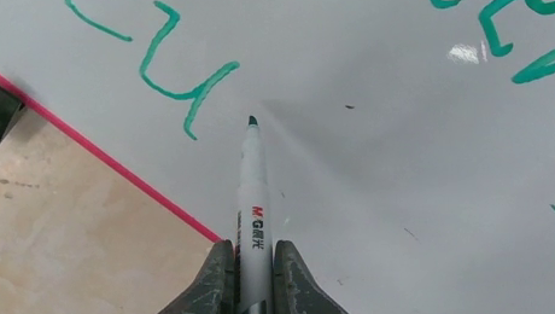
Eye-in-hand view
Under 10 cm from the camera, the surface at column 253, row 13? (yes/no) No
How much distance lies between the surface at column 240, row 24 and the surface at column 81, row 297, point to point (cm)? 18.2 cm
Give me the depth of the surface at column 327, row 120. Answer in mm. 187 mm
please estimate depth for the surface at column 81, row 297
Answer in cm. 27.5 cm
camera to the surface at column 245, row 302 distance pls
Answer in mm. 94 mm
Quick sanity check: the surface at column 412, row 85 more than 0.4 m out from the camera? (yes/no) No
